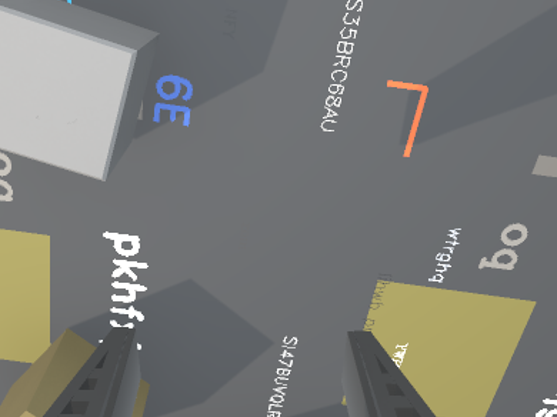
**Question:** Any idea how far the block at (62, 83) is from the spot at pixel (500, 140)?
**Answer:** Estimated: 121 mm.

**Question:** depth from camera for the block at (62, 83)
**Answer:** The depth is 112 mm.

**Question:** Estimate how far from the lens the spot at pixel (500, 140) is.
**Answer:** Somewhere near 158 mm.

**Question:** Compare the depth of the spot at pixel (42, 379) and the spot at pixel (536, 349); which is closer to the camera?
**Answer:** It looks like the spot at pixel (42, 379) is nearer.

